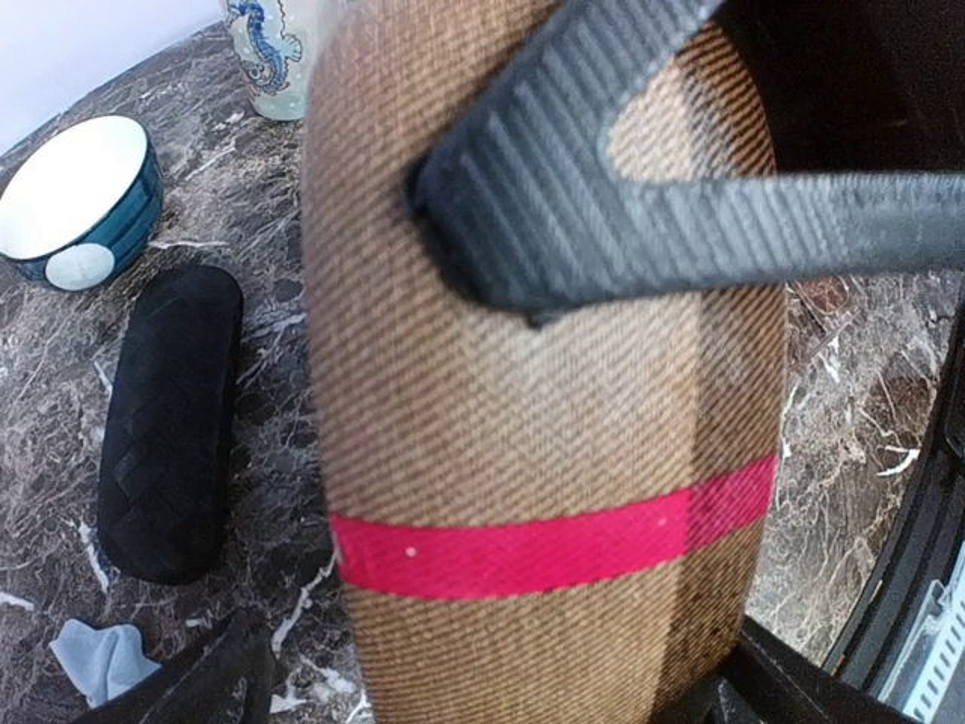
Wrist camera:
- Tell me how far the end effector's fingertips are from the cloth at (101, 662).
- roughly 0.209 m
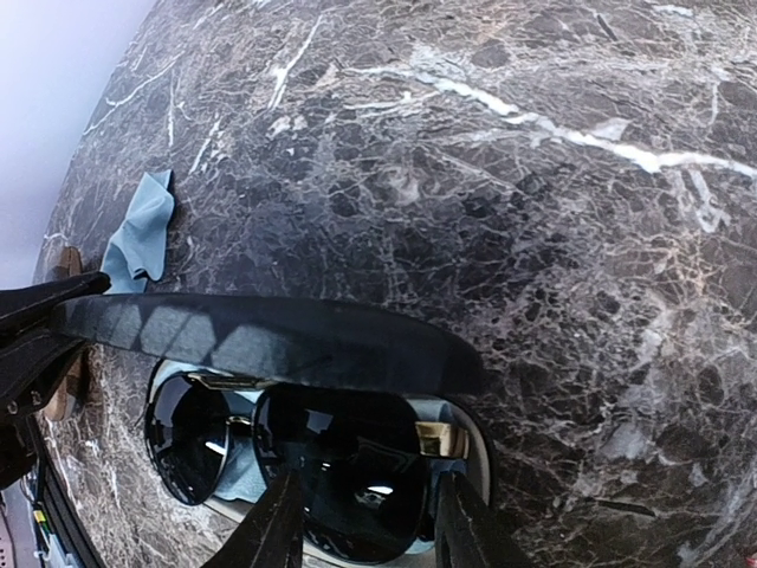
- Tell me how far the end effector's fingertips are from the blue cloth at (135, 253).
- roughly 0.199 m
